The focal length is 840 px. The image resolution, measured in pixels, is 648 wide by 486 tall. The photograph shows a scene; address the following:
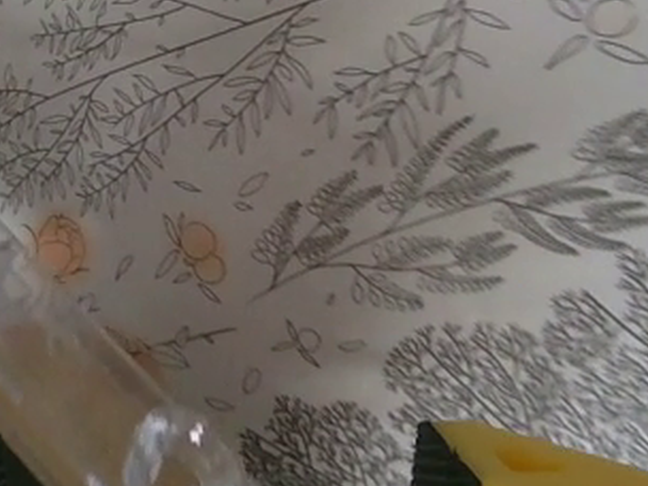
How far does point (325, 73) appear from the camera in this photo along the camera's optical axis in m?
0.189

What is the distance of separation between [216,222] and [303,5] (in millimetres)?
58

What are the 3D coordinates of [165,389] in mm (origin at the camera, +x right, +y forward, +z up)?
(-43, 226, -39)

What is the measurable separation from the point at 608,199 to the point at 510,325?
1.34 inches

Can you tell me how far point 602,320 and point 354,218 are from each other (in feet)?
0.181

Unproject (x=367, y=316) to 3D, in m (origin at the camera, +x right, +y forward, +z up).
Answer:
(0.010, 0.201, -0.017)

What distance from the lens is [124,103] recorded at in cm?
20.9

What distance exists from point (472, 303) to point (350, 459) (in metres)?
0.051

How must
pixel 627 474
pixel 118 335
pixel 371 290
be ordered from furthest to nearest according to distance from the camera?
pixel 118 335, pixel 371 290, pixel 627 474

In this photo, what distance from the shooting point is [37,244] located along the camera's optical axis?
0.754 feet

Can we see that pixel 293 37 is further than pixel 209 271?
No

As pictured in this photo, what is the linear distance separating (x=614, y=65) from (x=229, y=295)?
0.103 metres

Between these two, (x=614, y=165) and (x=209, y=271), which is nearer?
(x=614, y=165)

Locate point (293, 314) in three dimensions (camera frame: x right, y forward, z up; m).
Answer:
(-0.008, 0.207, -0.017)

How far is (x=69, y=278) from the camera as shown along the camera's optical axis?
0.749ft

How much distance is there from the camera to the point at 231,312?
0.699ft

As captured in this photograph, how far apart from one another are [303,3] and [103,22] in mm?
55

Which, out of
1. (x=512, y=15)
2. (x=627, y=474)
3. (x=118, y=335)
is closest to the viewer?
(x=627, y=474)

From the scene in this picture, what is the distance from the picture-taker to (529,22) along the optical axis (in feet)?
0.567

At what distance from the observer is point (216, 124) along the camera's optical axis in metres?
0.202

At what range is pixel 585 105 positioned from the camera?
0.173 meters

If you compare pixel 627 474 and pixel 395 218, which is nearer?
pixel 627 474

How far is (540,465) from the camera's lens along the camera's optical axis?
3.29 inches
